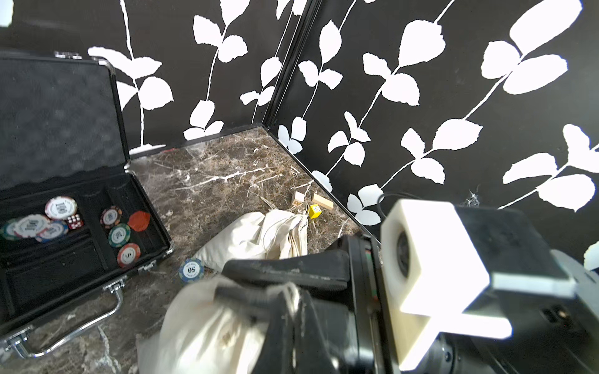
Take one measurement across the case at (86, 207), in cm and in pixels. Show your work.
Physical size ≈ 38.5 cm
Opposite edges: (86, 60), (86, 329)
Apparent size = 329 − 60 = 269 px
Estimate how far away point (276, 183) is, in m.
0.682
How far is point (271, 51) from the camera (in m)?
0.668
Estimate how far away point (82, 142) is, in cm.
38.0
